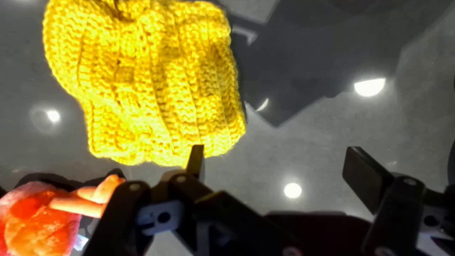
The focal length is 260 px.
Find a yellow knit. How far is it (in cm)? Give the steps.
Pixel: (139, 57)
Endpoints: (59, 83), (237, 83)
Span in pixels = 237 - 59 = 178 px
Real span ≈ 15.4 cm
Depth = focal length * real span / span in pixels = 260 * 15.4 / 178 = 22.5 cm
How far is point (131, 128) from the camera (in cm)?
24.5
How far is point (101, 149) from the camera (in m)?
0.253
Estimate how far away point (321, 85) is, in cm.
25.0
